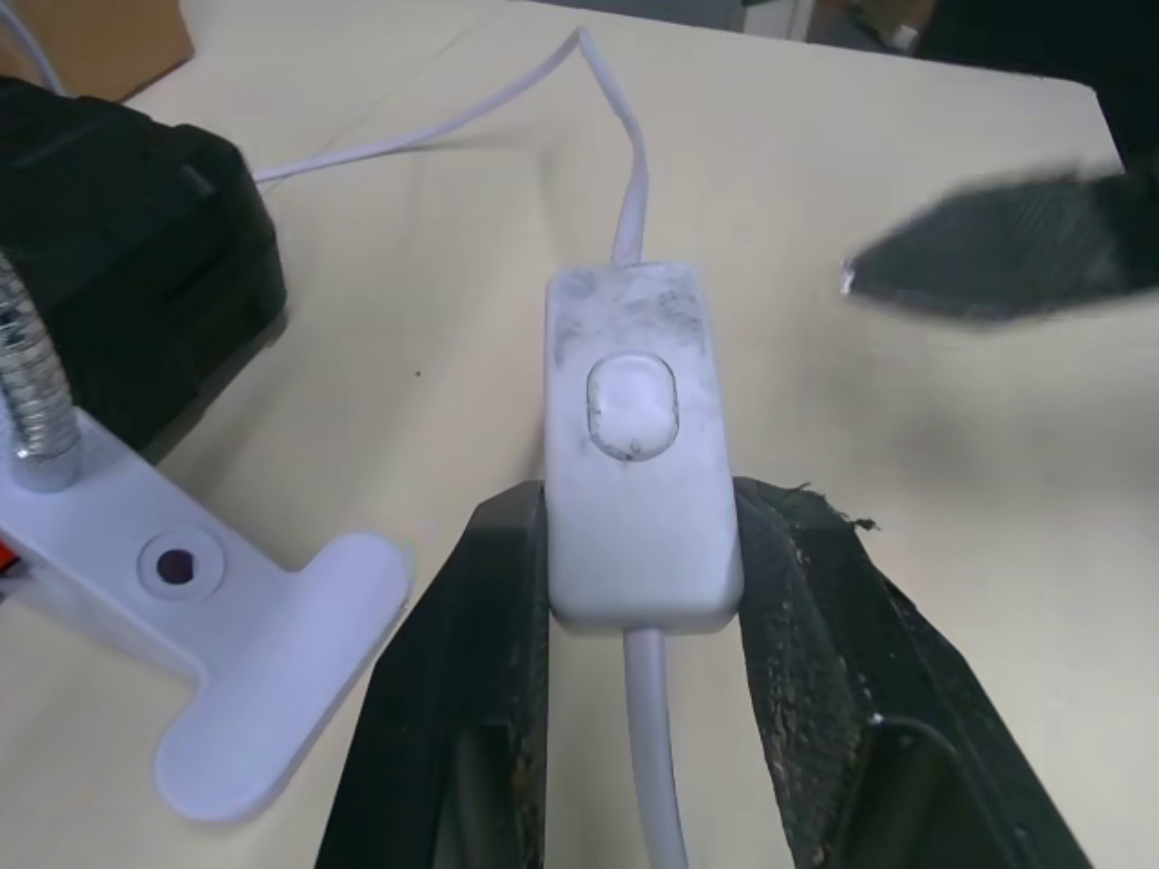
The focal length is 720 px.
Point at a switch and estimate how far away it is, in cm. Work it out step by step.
Pixel: (641, 451)
Edges: (585, 406), (678, 406)
Span in pixels = 678 - 585 = 93 px
True span ≈ 1.2 cm
Distance from the camera = focal length * true span / span in pixels = 720 * 1.2 / 93 = 9.3 cm
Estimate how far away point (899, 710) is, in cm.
5.9
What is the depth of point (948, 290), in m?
0.14
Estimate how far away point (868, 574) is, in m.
0.07
